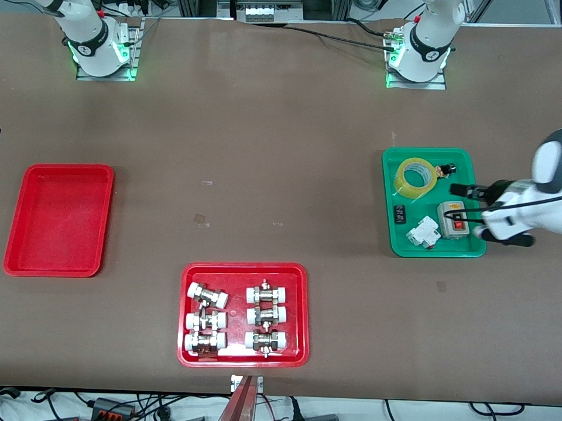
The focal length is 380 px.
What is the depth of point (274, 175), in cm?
115.4
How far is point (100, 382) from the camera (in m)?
0.966
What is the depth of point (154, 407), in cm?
93.8
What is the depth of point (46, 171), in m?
1.146
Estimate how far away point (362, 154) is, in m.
1.179
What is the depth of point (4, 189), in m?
1.142
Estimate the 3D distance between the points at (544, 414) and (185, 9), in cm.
232.0
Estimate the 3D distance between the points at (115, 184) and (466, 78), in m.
1.178
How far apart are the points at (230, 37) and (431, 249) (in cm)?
94.3
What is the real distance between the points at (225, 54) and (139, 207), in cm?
59.6
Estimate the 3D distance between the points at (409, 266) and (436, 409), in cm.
35.7
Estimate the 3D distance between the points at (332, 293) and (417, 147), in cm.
51.8
